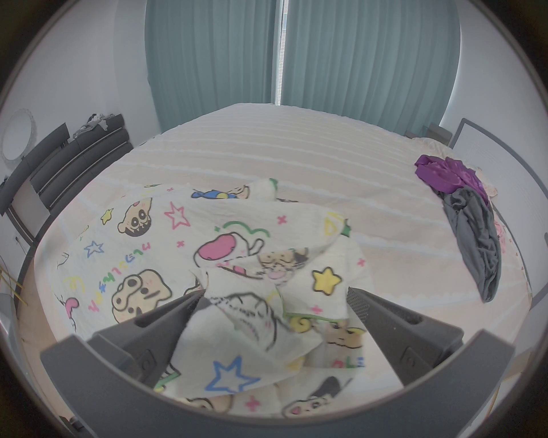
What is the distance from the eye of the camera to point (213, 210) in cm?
11.6

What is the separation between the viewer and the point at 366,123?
0.85 metres

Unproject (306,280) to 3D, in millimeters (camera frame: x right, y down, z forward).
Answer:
(24, 44, 101)

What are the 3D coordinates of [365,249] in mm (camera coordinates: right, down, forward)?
(110, 35, 158)

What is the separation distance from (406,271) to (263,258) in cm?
17.7

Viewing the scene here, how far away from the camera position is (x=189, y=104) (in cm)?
131.7

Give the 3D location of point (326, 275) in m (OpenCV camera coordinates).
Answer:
(0.039, 0.041, 0.102)

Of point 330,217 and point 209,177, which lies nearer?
point 330,217

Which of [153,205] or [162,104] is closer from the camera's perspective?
[153,205]

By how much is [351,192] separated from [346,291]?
0.605ft

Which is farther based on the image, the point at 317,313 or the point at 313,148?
the point at 313,148

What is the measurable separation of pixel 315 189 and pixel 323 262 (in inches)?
5.83

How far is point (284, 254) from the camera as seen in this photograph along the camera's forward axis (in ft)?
0.34

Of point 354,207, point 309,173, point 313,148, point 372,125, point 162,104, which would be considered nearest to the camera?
point 354,207

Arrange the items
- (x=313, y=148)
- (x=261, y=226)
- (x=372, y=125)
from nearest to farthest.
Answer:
(x=261, y=226) → (x=313, y=148) → (x=372, y=125)

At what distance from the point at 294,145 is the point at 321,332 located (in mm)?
379

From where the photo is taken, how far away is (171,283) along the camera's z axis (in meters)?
0.09

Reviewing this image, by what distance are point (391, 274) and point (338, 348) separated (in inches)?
4.16

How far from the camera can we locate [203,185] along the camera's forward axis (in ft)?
0.72

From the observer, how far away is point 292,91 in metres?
1.10

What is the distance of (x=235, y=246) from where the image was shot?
109 millimetres

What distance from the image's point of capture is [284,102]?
1.19 m

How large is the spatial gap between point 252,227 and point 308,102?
5.116ft
